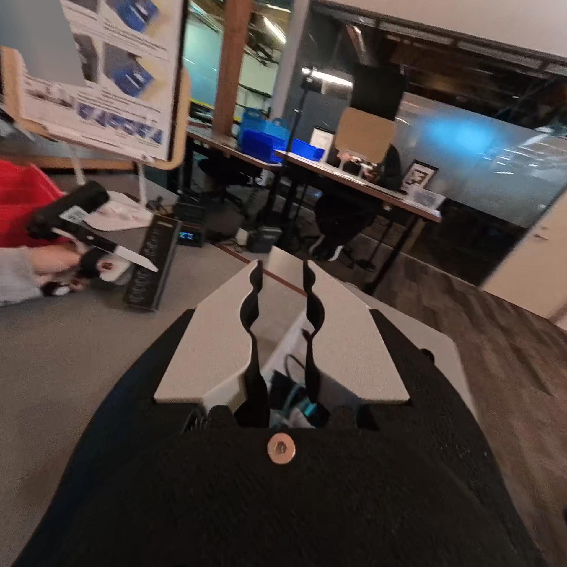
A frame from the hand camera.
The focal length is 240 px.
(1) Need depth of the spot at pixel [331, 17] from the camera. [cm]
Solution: 310.2
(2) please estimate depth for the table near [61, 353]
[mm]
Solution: 313
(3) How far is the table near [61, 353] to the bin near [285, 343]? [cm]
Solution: 29.5
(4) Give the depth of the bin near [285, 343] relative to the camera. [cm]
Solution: 30.9
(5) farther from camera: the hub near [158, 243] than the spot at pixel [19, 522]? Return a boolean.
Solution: True
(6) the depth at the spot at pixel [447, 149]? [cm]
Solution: 303.8
